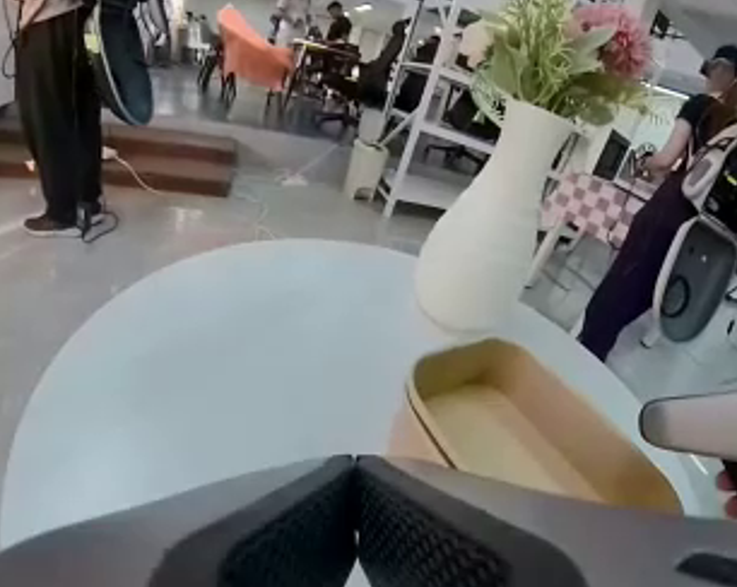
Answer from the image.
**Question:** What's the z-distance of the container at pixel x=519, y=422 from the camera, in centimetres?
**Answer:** 22.9 centimetres from the camera.

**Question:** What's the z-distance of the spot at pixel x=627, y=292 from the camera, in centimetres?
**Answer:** 131.8 centimetres from the camera.

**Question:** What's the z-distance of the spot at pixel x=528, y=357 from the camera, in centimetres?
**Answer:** 23.1 centimetres from the camera.

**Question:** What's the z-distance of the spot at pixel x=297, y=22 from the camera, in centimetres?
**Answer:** 364.9 centimetres from the camera.

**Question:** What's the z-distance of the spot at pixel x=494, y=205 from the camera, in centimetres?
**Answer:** 27.5 centimetres from the camera.

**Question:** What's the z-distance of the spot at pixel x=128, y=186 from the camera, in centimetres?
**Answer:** 173.3 centimetres from the camera.

